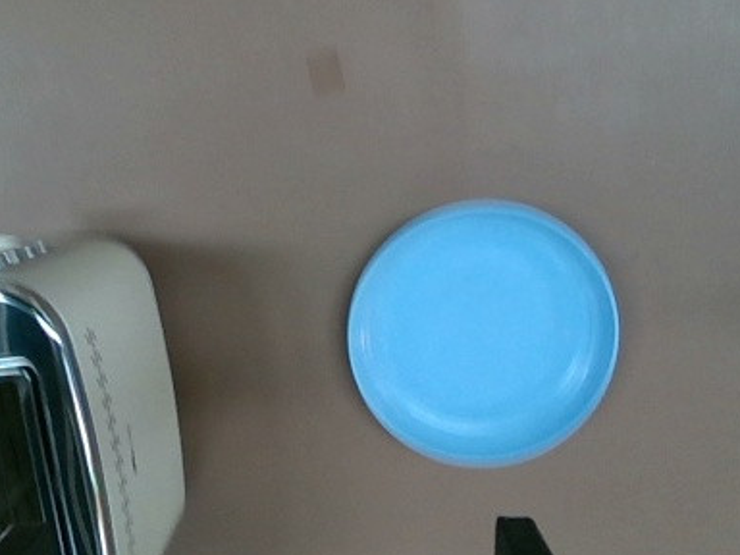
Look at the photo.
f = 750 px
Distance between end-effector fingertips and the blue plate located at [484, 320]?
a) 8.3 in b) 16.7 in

b

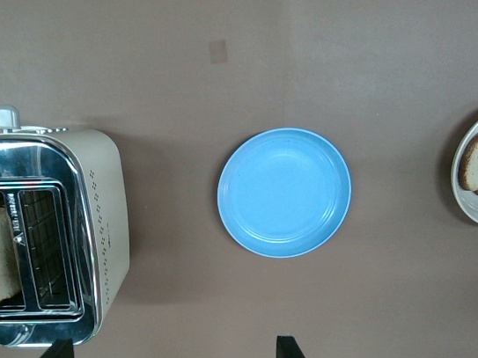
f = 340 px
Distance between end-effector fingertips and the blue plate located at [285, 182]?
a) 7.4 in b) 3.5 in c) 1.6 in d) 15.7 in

d

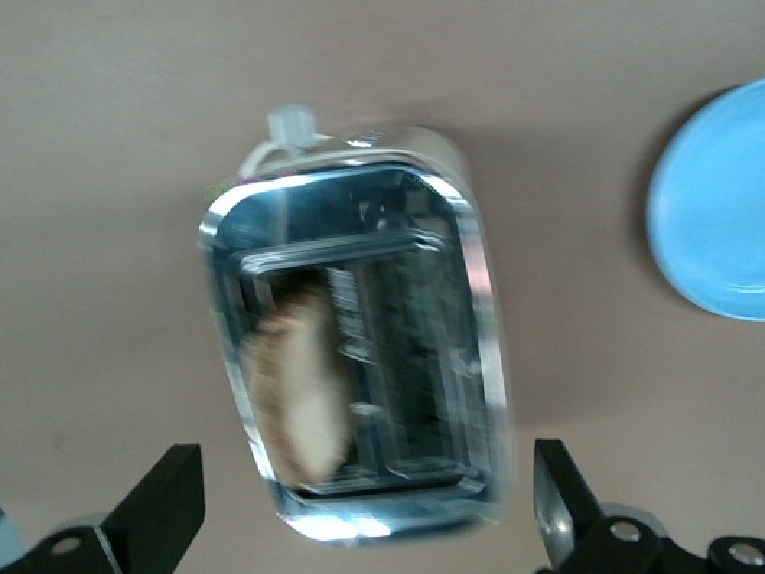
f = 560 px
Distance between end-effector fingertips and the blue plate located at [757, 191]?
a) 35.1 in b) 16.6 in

b

